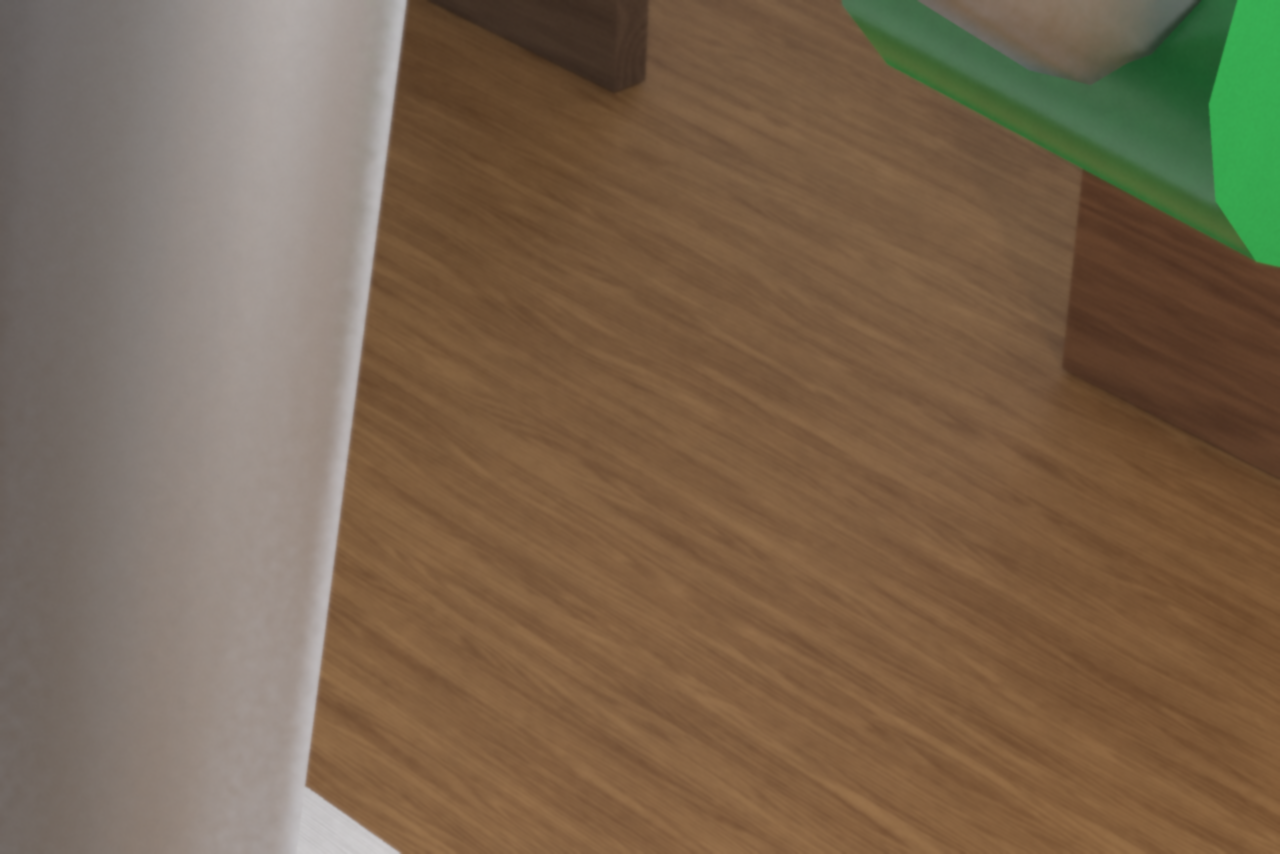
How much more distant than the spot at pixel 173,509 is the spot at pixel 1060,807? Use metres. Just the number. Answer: 1.83
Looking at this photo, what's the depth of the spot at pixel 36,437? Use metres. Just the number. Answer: 0.47
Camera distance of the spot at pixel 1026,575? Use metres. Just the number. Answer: 2.53
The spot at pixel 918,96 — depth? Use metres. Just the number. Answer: 3.15
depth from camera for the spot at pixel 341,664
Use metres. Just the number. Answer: 2.41
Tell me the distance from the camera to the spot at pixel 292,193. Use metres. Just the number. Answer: 0.47
